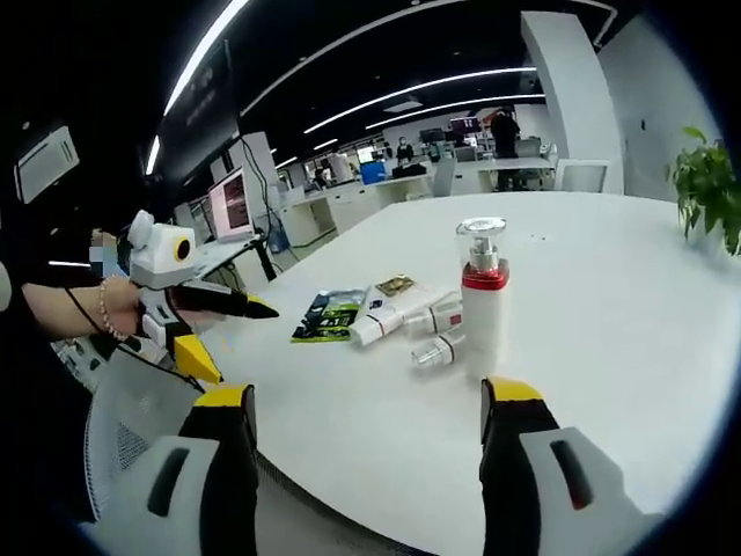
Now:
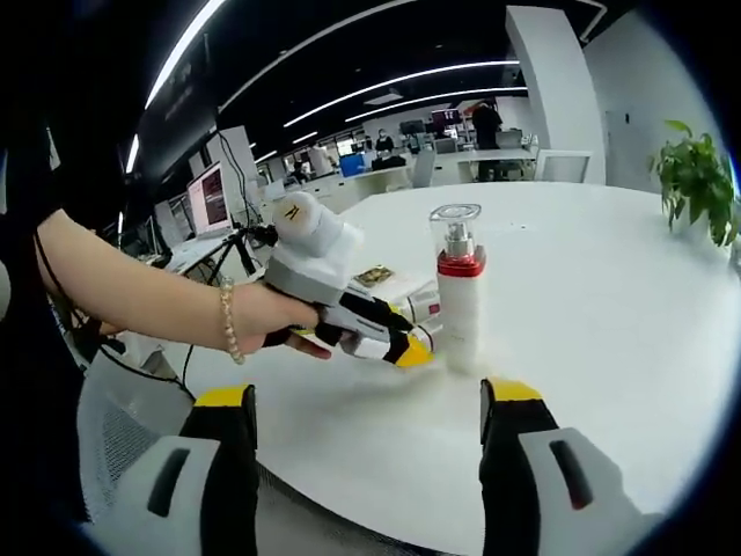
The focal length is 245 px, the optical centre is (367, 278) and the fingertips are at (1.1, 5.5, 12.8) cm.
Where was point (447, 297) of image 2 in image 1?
[470, 309]
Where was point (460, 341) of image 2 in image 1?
[481, 352]
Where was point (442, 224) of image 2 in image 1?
[468, 237]
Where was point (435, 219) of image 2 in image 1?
[462, 232]
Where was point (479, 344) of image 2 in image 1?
[500, 356]
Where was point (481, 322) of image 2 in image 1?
[502, 334]
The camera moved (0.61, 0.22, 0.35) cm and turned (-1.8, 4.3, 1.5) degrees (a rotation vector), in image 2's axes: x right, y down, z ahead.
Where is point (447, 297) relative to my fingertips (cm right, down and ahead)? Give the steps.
Same point in image 1: (470, 309)
Lens distortion: small
With the camera's turn undone = (470, 309) rotated by (1.8, -4.3, -1.5) degrees = (449, 298)
Disparity in x = 449 - 447 = 2 px, too small to triangulate
Depth ≈ 19.8 cm
Right of the camera ≈ 6.7 cm
Down from the camera ≈ 1.5 cm
Offset = (right, down, depth) - fingertips = (6.7, 1.5, 19.8) - (1.1, 5.5, 12.8) = (5.6, -4.0, 7.0) cm
Would closing now pinch that exact spot? no
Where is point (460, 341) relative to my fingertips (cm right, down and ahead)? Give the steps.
Same point in image 1: (481, 352)
Lens distortion: too large to triangulate
Depth ≈ 21.3 cm
Right of the camera ≈ 8.7 cm
Down from the camera ≈ 5.8 cm
Offset = (right, down, depth) - fingertips = (8.7, 5.8, 21.3) - (1.1, 5.5, 12.8) = (7.6, 0.3, 8.5) cm
Would closing now pinch that exact spot? no
